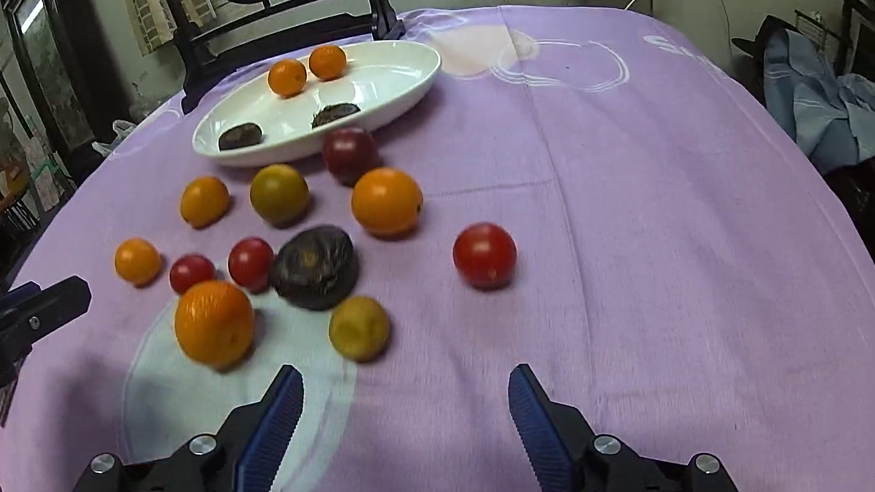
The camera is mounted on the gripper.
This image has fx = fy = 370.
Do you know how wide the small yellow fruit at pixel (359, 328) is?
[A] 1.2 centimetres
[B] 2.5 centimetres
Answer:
[B] 2.5 centimetres
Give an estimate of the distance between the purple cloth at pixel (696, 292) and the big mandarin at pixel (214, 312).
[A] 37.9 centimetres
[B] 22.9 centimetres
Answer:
[B] 22.9 centimetres
